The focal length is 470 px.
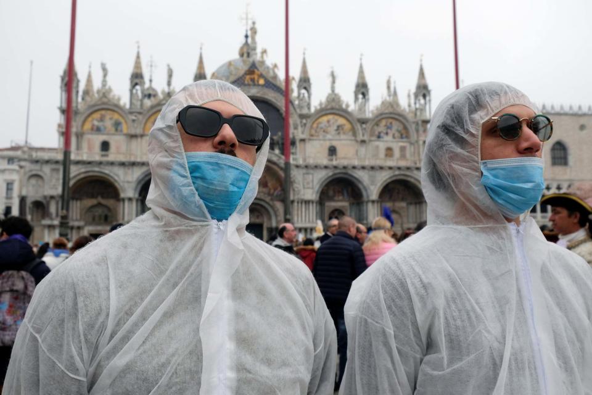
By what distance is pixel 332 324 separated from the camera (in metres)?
2.16

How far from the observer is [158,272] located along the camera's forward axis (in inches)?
69.6

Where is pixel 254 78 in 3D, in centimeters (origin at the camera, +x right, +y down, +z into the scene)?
(-265, -760, 2998)

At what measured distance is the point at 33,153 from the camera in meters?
30.1

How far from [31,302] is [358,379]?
131 centimetres

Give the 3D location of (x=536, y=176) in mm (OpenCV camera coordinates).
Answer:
(1062, -91, 2080)

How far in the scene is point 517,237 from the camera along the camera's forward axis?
213cm

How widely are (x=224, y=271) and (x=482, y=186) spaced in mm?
1185

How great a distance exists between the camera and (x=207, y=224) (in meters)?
1.84

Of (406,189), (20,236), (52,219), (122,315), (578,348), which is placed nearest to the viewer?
(122,315)

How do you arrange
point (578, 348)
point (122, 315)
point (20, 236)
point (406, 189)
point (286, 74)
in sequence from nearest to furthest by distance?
point (122, 315)
point (578, 348)
point (20, 236)
point (286, 74)
point (406, 189)

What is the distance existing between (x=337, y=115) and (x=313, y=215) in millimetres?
7102

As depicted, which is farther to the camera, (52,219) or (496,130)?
(52,219)

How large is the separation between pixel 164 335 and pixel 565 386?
5.18 feet

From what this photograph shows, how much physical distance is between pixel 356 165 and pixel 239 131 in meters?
28.2

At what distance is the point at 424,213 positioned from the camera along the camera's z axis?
31469mm

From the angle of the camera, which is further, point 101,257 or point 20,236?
point 20,236

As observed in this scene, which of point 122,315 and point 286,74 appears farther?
point 286,74

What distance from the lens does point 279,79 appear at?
30375 mm

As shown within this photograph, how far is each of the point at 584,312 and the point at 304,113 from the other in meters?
29.0

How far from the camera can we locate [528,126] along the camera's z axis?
213 centimetres

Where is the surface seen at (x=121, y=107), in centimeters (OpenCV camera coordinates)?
(-1083, -560, 2916)

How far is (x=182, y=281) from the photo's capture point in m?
1.74
